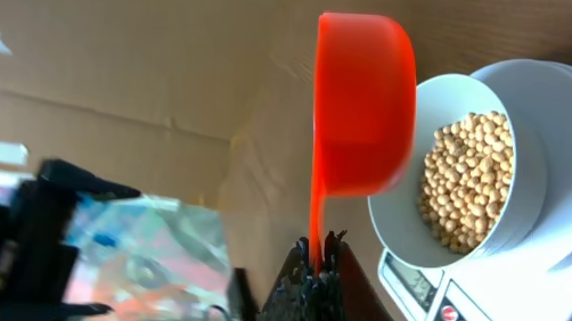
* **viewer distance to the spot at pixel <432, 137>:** 11 inches
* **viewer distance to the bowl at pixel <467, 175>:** 9 inches
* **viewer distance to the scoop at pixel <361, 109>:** 4 inches
